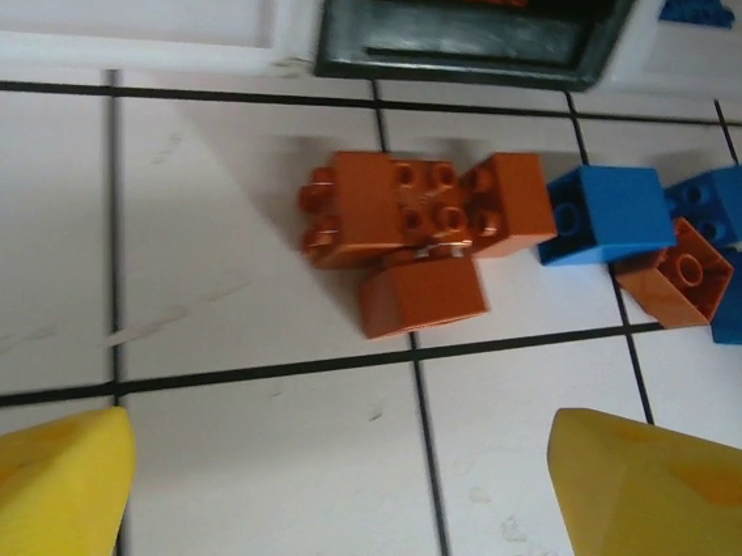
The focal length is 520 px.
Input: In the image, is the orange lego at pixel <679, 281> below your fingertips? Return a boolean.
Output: false
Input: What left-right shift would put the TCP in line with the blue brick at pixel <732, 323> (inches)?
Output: 6.7 inches right
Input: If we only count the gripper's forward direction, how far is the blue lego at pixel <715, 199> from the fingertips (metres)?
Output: 0.130 metres
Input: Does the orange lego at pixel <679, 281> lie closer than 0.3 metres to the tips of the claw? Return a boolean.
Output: true
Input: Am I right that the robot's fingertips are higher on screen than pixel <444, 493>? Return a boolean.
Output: true
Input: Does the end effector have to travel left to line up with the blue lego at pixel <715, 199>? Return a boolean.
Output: false
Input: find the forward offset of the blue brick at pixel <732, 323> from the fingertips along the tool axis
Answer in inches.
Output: 4.5 inches
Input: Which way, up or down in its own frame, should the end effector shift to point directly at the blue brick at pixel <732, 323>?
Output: down
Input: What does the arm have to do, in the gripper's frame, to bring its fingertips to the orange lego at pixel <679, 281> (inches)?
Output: 5.4 inches right; 1.3 inches down; 4.3 inches forward
